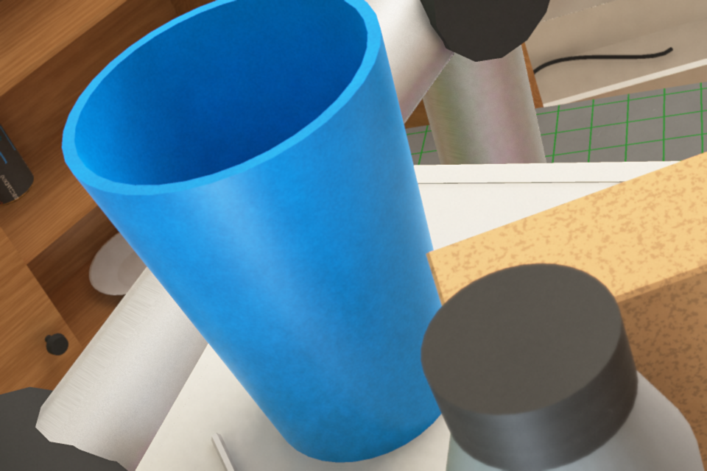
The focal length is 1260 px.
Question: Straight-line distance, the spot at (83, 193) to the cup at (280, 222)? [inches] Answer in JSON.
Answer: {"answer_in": 53.6}

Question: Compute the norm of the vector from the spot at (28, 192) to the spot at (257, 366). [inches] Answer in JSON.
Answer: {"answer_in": 54.8}

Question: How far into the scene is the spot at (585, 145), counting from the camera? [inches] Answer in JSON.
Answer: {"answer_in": 50.0}

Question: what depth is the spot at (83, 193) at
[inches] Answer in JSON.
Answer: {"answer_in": 62.3}

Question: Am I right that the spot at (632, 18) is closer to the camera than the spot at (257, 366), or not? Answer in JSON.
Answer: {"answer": false}

